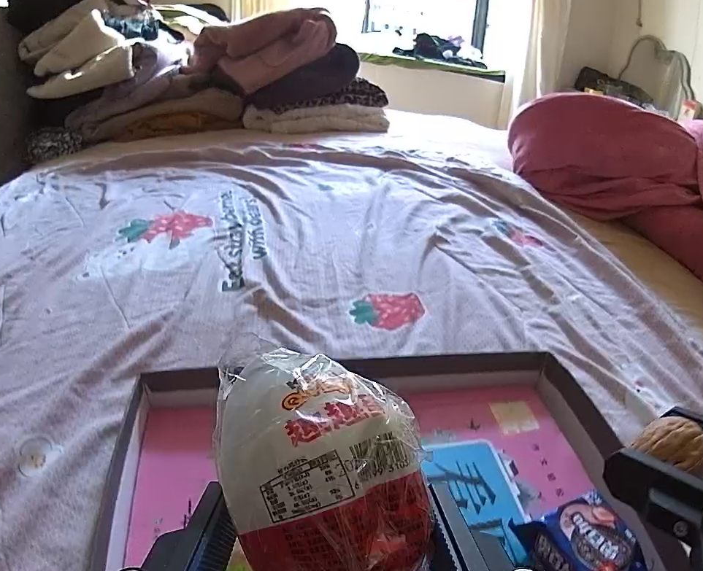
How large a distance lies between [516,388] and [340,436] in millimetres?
265

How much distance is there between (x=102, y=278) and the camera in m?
0.407

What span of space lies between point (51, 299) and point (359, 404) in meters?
0.401

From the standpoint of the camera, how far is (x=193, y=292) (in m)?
0.399

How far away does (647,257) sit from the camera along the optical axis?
2.081 feet

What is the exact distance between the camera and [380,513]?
0.086m

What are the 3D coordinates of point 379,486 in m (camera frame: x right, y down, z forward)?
(0.006, 0.042, 0.088)

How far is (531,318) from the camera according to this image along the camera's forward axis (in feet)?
1.386

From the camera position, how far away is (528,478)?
0.811 feet

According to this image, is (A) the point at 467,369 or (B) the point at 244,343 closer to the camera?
(A) the point at 467,369

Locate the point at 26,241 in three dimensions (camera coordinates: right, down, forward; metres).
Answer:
(-0.415, -0.080, 0.476)

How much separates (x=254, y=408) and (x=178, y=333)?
0.906ft

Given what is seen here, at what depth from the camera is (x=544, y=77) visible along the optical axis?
2.472 meters

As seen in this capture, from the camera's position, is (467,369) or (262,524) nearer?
(262,524)

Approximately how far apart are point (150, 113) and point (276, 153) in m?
0.507

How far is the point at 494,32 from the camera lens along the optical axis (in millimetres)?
2968

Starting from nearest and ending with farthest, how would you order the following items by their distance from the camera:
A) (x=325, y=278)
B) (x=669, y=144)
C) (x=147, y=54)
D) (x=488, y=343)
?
(x=488, y=343) → (x=325, y=278) → (x=669, y=144) → (x=147, y=54)

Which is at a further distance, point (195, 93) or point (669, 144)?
point (195, 93)

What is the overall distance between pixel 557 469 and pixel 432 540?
206 millimetres

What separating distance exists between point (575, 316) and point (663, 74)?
3.491 metres

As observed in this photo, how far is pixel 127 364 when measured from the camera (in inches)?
12.02

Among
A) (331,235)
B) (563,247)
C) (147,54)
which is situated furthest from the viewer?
(147,54)

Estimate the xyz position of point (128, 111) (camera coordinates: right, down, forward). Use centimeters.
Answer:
(-56.8, -48.5, 102.5)
